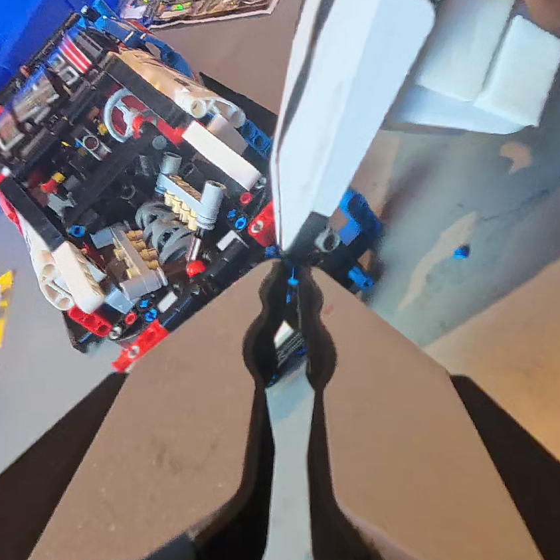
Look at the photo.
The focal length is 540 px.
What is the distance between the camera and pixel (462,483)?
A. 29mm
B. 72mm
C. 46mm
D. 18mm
B.
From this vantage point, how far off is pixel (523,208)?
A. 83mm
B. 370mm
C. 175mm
C.
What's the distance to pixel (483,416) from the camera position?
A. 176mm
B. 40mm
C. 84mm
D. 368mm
C.
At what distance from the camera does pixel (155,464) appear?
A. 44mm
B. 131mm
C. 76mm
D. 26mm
C.
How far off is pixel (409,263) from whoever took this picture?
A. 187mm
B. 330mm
A.
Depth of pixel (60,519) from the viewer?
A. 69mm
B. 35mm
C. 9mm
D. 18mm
A.
